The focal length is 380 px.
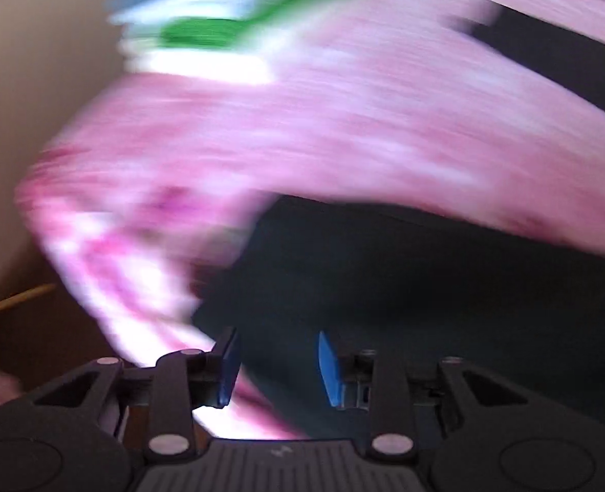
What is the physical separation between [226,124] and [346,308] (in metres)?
0.227

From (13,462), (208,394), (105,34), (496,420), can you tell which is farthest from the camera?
(105,34)

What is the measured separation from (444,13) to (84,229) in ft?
1.736

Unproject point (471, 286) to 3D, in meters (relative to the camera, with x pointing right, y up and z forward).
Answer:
(0.101, -0.024, 0.212)

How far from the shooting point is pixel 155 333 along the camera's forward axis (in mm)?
244

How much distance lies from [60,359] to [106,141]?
810 mm

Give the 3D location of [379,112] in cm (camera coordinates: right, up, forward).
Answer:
(7.0, 12.1, 32.9)

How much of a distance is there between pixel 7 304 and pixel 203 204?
124.0 cm

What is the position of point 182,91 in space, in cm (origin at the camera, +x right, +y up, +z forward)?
(-14.0, 18.4, 41.6)

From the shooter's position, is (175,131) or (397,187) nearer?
(397,187)

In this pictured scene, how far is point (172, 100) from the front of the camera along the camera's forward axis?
1.337ft

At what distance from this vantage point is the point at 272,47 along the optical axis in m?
0.384

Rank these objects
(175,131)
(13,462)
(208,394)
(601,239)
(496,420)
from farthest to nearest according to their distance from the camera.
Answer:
(175,131), (601,239), (208,394), (496,420), (13,462)

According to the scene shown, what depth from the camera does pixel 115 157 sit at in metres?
0.364

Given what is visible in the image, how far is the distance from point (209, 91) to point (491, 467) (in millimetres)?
432

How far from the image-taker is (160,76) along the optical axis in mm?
460

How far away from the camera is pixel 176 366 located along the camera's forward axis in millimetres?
92

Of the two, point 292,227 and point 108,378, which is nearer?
point 108,378

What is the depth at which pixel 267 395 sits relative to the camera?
0.665 feet

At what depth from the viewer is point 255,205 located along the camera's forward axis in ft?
0.933

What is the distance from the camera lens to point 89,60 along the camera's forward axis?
3.647 feet

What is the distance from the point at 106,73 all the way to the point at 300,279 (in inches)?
53.50

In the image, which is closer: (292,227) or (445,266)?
(445,266)
